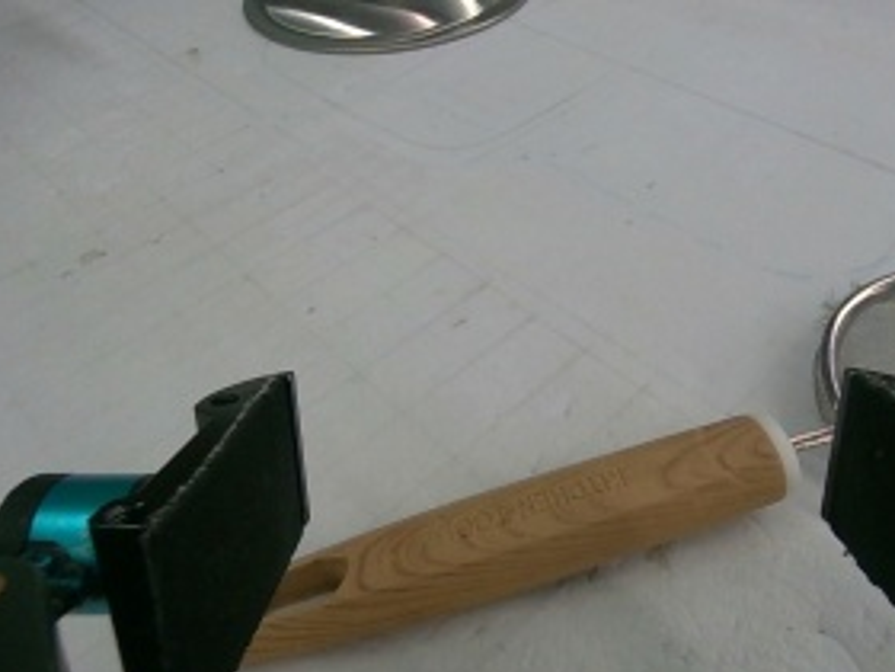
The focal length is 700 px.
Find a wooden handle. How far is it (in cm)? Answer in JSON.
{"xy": [535, 529], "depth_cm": 13.4}
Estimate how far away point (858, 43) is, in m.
0.284
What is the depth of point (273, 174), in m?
0.251
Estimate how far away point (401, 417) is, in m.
0.175
